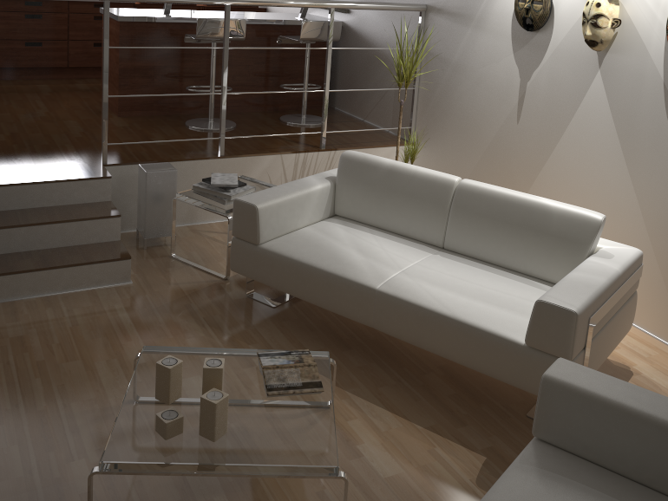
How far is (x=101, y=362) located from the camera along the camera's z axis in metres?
3.47

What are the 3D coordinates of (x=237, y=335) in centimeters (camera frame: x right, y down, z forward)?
(-46, 39, 376)

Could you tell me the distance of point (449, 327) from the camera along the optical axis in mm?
3246

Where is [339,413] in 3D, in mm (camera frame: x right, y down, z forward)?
(24, 637, 3245)

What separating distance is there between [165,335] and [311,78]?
3398 millimetres

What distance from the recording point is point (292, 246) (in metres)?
3.79

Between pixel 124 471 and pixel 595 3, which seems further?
pixel 595 3

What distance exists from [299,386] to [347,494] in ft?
1.42

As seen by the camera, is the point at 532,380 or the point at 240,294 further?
the point at 240,294

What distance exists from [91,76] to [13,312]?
4061mm

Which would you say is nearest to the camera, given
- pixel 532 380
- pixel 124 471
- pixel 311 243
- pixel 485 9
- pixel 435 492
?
pixel 124 471

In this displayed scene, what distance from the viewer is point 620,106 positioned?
3.95 meters

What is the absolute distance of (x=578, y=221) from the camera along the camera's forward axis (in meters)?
3.48

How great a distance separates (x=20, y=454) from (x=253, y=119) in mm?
3686

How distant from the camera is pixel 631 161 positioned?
3955mm

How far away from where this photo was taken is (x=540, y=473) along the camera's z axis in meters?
2.33

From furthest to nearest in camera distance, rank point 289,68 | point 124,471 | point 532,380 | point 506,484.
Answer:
1. point 289,68
2. point 532,380
3. point 124,471
4. point 506,484

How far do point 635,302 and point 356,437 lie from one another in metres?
1.48

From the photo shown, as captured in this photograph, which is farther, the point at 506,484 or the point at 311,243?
the point at 311,243

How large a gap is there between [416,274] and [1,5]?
16.9 feet

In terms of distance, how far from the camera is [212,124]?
573 centimetres

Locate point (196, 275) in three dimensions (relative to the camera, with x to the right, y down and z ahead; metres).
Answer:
(-0.77, 0.13, 4.36)

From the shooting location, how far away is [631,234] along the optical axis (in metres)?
4.05
